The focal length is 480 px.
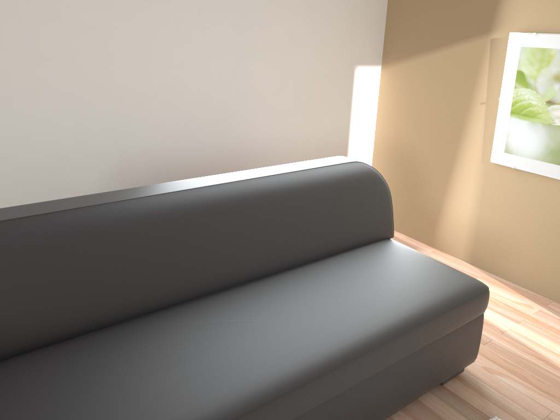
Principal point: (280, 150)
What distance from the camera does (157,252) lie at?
180 cm

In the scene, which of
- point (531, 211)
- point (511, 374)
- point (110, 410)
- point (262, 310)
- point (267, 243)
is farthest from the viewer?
point (531, 211)

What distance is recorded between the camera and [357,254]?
2310 mm

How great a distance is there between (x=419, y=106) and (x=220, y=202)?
80.4 inches

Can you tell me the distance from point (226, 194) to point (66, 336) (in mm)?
795

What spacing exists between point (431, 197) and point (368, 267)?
1529 mm

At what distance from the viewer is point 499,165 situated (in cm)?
309

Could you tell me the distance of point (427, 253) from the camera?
3.47 metres

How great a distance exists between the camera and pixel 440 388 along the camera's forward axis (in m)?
2.14

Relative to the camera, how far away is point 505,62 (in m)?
2.95

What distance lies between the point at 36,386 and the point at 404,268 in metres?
1.52

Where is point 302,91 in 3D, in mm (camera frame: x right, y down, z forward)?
(154, -414, 3350)

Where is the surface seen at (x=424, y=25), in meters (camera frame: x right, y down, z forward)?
(1.03, -0.89, 3.43)

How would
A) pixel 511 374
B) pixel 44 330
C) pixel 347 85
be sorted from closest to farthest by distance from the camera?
pixel 44 330 < pixel 511 374 < pixel 347 85

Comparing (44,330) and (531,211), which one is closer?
(44,330)

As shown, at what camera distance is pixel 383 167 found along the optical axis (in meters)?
3.87

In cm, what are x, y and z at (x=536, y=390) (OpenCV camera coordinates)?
(115, 107, 215)

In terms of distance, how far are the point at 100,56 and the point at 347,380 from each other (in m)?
1.92

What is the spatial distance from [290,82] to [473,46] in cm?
122

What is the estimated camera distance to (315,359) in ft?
5.12

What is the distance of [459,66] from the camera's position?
324 centimetres

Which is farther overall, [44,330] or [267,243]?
[267,243]

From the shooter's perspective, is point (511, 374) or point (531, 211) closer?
point (511, 374)
